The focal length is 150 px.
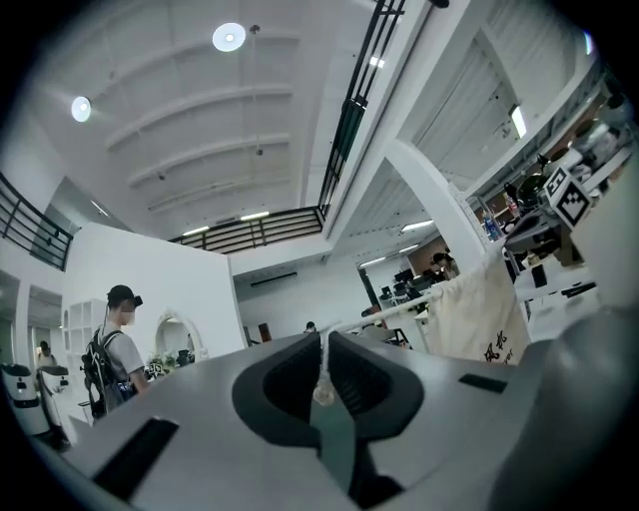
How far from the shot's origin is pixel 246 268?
282.4 cm

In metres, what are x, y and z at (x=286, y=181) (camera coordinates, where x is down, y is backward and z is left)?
(-2.907, -5.281, 1.381)

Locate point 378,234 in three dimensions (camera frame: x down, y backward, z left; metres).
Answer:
(-0.659, -4.014, -1.557)

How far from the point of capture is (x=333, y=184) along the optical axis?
2881 millimetres

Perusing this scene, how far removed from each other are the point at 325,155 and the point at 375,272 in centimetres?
506.0

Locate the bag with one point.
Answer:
(484, 320)

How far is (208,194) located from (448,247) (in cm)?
650.8

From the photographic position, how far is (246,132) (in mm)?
3235

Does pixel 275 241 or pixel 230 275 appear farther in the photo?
pixel 275 241

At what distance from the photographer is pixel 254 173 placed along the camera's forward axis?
4530 millimetres

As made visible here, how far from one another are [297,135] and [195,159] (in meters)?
3.110

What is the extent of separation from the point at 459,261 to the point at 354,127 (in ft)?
7.235

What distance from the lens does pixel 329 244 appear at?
11.045ft

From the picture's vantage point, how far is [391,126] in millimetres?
1091

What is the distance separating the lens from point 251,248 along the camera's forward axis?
3.138 metres

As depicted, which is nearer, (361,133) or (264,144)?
(361,133)

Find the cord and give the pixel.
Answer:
(383, 313)

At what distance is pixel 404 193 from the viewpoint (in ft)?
8.476
